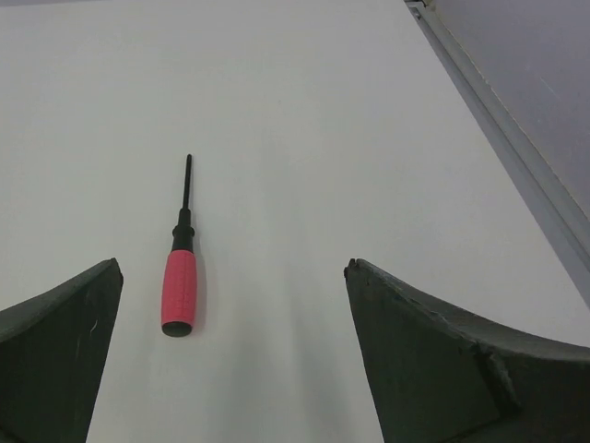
Find the screwdriver and give the pixel. Answer: 180,277
